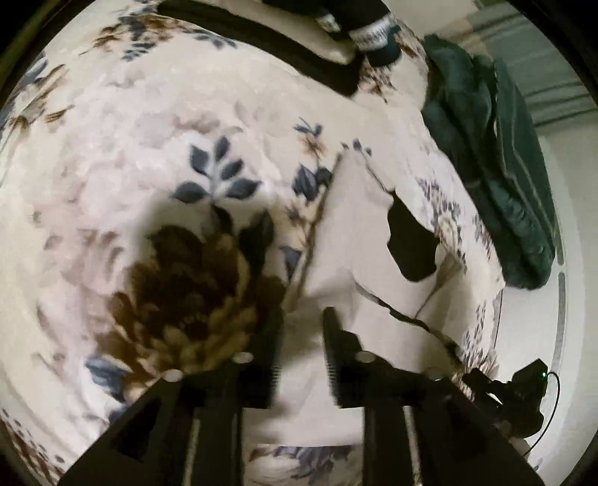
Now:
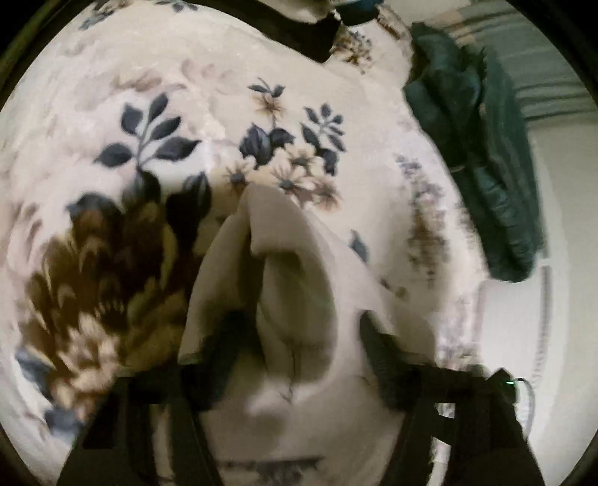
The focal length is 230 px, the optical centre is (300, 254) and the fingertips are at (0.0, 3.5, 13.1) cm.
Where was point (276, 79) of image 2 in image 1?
[314, 118]
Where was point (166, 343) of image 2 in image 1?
[239, 347]
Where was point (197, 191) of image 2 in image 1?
[263, 226]
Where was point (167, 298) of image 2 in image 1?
[242, 311]
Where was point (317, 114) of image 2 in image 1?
[351, 150]
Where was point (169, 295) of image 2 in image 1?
[243, 309]
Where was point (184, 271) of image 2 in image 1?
[255, 290]
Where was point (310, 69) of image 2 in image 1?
[342, 104]
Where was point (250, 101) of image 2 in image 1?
[296, 142]
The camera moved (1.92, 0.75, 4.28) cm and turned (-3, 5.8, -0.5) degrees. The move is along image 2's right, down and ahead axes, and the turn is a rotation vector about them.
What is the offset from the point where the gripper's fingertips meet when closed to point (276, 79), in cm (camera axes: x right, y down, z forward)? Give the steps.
Match in image 1: (314, 118)
Lens distortion: too large to triangulate
Estimated depth ≈ 17.6 cm
Right of the camera ≈ -2.4 cm
Down from the camera ≈ -17.1 cm
Offset = (right, down, depth) − fingertips = (-2.4, -17.1, 17.6) − (0.0, 3.5, 13.1) = (-2.4, -20.6, 4.5) cm
If I closed now, would that point be between the fingertips? no
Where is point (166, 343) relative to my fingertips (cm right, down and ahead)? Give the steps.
Match in image 1: (239, 347)
Lens distortion: too large to triangulate
Estimated depth ≈ 11.7 cm
Right of the camera ≈ -8.4 cm
Down from the camera ≈ 5.6 cm
Offset = (right, down, depth) − fingertips = (-8.4, 5.6, 11.7) − (0.0, 3.5, 13.1) = (-8.4, 2.1, -1.4) cm
If I closed now, would that point be between the fingertips? no
